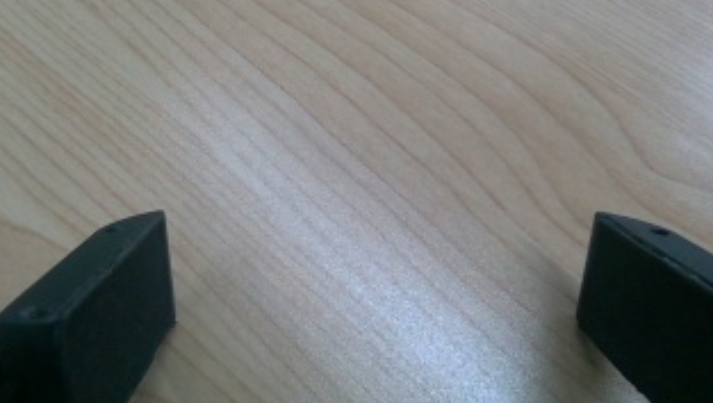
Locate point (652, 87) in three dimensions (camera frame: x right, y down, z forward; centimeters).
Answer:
(7.7, -3.0, 13.3)

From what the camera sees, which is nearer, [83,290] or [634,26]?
[83,290]

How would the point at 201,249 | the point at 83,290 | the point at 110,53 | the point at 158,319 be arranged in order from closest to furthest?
the point at 83,290 → the point at 158,319 → the point at 201,249 → the point at 110,53

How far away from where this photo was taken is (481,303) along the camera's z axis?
0.103 metres

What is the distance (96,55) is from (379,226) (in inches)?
3.60

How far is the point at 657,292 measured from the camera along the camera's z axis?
0.241 feet

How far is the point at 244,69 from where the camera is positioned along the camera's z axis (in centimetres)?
13.1

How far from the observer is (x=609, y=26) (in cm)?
14.4

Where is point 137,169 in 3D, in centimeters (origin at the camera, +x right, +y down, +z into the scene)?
(-5.2, -0.8, 11.6)

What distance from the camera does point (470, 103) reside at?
12.8 cm

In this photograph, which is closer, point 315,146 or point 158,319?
point 158,319

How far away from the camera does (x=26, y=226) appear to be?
0.354ft

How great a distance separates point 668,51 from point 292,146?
0.106 m

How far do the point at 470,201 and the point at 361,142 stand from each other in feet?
0.097

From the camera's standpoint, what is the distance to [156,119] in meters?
0.123

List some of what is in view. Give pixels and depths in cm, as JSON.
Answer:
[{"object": "bare counter", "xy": [363, 108], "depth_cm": 12.7}]

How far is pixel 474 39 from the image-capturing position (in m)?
0.139
